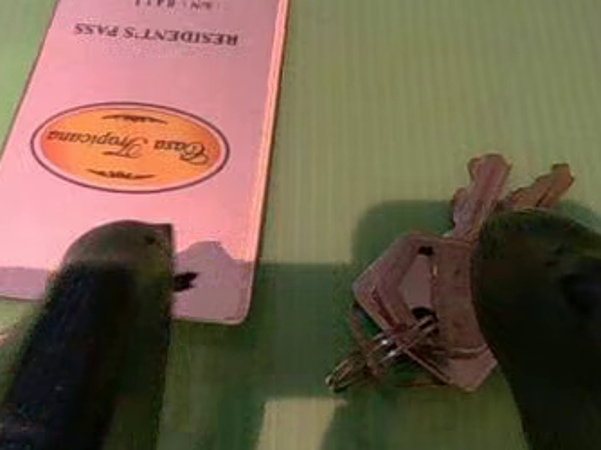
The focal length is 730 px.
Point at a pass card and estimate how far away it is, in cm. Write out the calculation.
Pixel: (139, 137)
Endpoints: (13, 123), (270, 155)
Size in the image = sqrt((270 - 13)**2 + (155 - 123)**2) = 259 px
Physical size ~ 5.6 cm
Depth = focal length * physical size / size in the image = 730 * 5.6 / 259 = 15.8 cm
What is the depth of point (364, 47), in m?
0.17
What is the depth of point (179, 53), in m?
0.17
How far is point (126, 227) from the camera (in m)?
0.10
